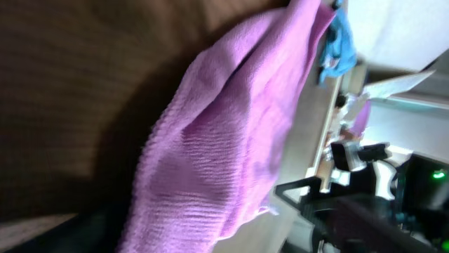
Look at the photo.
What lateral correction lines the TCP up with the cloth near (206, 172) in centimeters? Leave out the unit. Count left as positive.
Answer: 0.8
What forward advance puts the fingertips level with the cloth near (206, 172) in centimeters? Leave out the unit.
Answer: 1.5
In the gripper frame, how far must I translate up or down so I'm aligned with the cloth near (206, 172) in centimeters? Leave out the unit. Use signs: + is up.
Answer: 0.6
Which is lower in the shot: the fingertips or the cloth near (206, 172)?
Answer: the fingertips
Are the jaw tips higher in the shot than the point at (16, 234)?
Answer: yes
